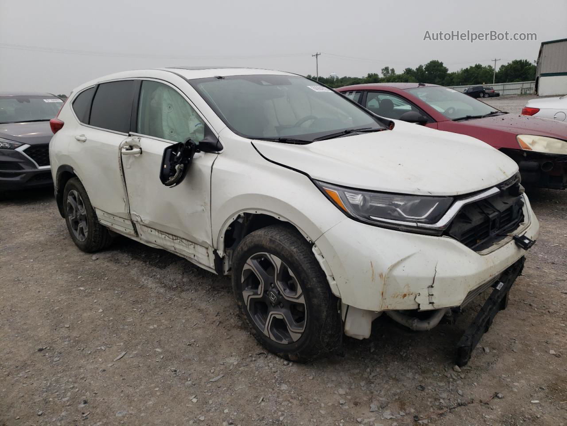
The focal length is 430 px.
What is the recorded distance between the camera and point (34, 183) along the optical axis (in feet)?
22.7

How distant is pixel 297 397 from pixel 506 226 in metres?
1.59

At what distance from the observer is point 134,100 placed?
3.59 meters

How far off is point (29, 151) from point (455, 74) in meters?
82.1

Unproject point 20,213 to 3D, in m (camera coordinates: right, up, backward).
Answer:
(-3.88, -0.01, -6.41)

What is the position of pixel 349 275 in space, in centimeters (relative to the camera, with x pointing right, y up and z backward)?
(32, -31, -212)

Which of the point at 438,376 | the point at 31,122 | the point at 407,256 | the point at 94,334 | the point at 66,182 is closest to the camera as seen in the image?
the point at 407,256

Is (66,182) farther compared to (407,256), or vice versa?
(66,182)

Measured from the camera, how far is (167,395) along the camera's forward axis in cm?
241

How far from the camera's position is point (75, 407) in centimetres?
237

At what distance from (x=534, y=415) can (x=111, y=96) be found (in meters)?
3.90

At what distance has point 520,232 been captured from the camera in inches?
102

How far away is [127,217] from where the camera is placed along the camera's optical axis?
3.69 m

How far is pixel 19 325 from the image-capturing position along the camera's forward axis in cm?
324

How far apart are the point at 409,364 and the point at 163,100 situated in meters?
2.53

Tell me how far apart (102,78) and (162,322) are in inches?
97.6

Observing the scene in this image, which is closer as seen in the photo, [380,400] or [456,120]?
[380,400]

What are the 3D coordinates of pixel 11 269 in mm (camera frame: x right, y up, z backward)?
(-2697, -560, -4301)

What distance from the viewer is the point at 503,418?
2111mm

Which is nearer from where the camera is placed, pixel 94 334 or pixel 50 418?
pixel 50 418

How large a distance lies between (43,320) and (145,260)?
117 cm

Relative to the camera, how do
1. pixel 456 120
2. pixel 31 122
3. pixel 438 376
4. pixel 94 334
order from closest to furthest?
pixel 438 376, pixel 94 334, pixel 456 120, pixel 31 122

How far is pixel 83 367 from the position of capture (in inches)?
106
